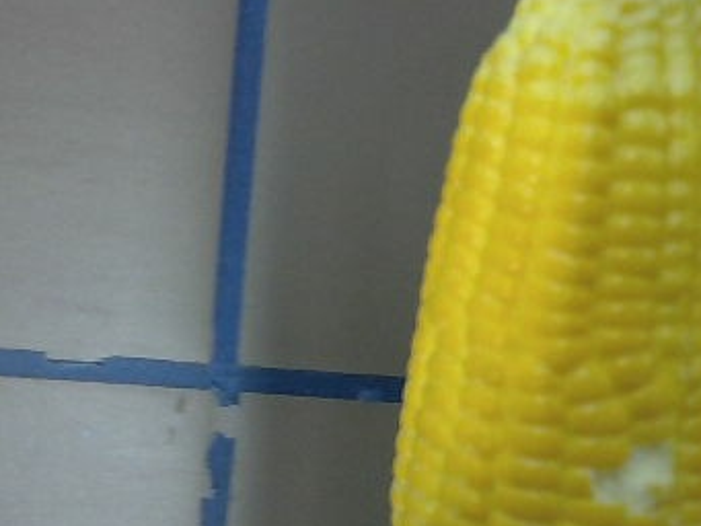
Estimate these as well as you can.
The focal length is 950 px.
- Report the depth value at the point at (171, 99). (in cm) Round it.
- 35 centimeters
- Range to the point at (278, 109)? (in cm) Round it.
- 35 centimeters
- Please tell me the depth of the point at (315, 348) as seen from the camera. (in cm) Round it.
- 36 centimeters
- Can you tell how far the point at (223, 311) is from the camera? (in cm) Round it.
- 36 centimeters
- What's the distance from my viewpoint to the point at (319, 253)? (in cm) Round it.
- 35 centimeters
- Is the gap between the camera and the point at (146, 19) smaller than 60 centimeters?
- yes
- How far away from the viewer does the point at (305, 68) sit? (in cm) Round it.
- 34 centimeters
